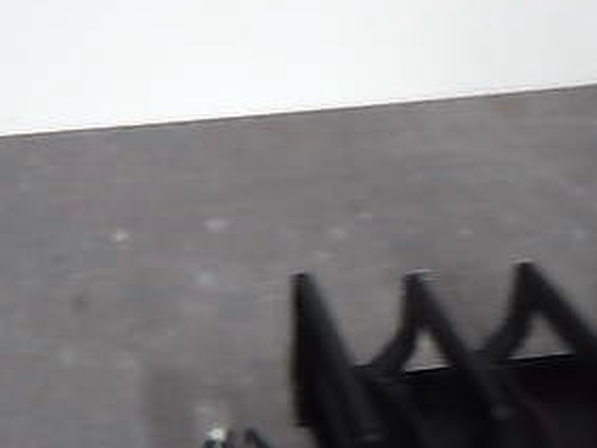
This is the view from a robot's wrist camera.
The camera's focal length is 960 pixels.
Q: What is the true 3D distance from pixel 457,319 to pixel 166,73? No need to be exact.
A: It comes to 364 mm.
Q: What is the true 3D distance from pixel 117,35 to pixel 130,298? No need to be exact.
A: It comes to 292 mm.
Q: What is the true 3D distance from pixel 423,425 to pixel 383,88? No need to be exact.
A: It comes to 454 mm.
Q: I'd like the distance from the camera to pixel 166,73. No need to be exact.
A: 795 mm.
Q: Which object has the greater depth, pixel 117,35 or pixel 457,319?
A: That would be pixel 117,35.
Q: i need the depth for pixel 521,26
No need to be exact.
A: It's 852 mm away.
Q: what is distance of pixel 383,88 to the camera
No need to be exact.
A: 848 mm or so.
